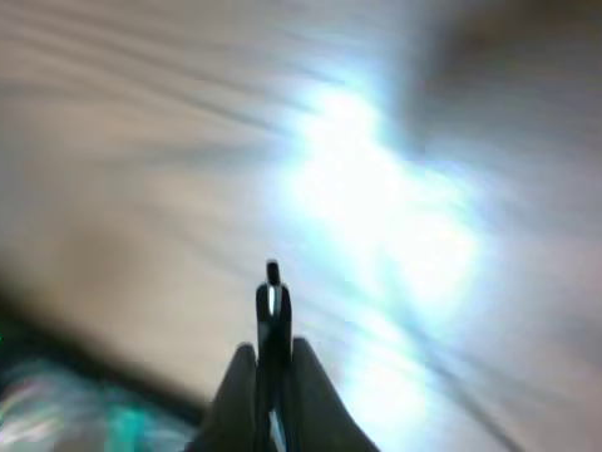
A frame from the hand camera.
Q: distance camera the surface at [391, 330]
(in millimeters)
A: 161
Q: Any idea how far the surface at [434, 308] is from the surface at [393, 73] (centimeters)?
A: 8.3
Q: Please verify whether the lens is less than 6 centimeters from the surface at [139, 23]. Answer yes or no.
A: no
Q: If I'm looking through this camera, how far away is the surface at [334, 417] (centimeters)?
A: 6.7
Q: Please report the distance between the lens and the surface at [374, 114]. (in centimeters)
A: 11.4
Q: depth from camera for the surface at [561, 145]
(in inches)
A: 4.1
